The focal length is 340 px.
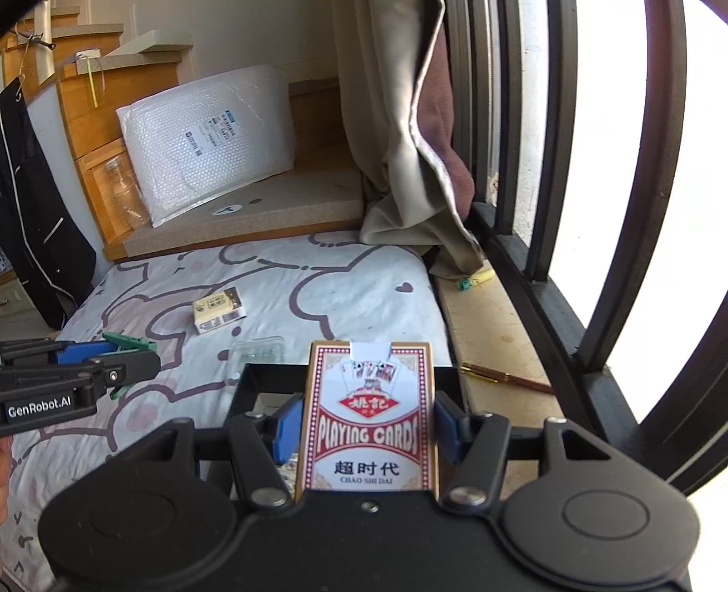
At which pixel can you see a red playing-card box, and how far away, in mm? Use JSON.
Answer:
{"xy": [369, 418], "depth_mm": 126}

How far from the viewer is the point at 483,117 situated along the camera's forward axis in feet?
1.563

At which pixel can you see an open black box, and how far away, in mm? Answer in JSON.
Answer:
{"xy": [269, 371], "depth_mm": 302}

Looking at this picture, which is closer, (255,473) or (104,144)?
(255,473)

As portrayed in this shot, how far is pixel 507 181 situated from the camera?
0.425m

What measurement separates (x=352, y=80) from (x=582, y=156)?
1.828ft

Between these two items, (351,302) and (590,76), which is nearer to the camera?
(590,76)

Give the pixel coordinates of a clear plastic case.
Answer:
[259,349]

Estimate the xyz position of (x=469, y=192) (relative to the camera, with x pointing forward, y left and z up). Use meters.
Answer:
(0.525, -0.164, 0.206)

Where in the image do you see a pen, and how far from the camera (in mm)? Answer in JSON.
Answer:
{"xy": [505, 378], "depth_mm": 409}

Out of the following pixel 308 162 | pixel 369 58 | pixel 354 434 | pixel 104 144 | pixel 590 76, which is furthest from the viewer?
pixel 308 162

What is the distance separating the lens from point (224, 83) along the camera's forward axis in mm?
624

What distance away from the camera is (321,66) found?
843 millimetres

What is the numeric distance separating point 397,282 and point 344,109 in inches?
18.78

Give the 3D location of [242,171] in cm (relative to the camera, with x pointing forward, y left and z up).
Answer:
(72.7, 31.4, 35.0)

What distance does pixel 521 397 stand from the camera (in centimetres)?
39.0

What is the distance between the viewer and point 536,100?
12.73 inches

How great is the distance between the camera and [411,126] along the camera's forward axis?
1.506ft

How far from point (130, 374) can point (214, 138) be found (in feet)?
2.364

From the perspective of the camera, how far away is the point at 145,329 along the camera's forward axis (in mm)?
453

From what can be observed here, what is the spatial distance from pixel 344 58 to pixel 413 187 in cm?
41.2
